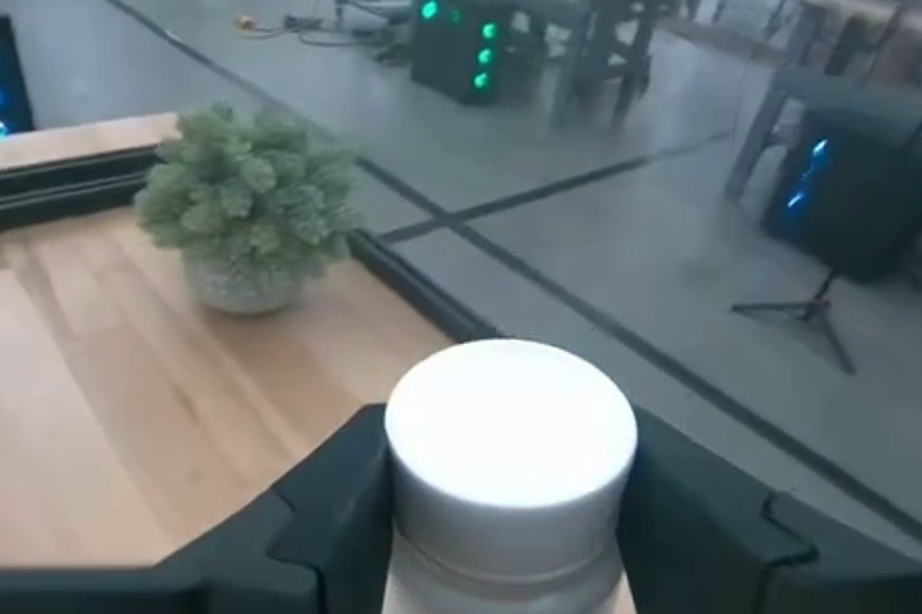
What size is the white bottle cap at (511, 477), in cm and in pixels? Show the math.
Actual size ≈ 3.7 cm
Edge pixels: (511, 340), (511, 580)
Apparent size = 580 - 340 = 240 px
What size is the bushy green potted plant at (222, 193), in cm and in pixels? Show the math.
Actual size ≈ 13.3 cm
Edge pixels: (159, 154), (331, 262)
Apparent size = √((331 - 159)² + (262 - 154)²) = 203 px
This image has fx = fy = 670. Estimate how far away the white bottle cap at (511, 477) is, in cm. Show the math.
Distance = focal length × actual size / apparent size = 670 × 3.7 / 240 = 10.3 cm
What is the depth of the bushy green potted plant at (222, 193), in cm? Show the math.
Distance = focal length × actual size / apparent size = 670 × 13.3 / 203 = 43.9 cm
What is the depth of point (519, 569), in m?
0.09
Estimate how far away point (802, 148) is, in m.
2.68
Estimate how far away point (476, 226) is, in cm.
255.8
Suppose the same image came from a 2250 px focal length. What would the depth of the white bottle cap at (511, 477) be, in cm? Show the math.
Distance = focal length × actual size / apparent size = 2250 × 3.7 / 240 = 34.7 cm
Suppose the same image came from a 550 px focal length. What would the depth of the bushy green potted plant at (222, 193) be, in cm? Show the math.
Distance = focal length × actual size / apparent size = 550 × 13.3 / 203 = 36.0 cm
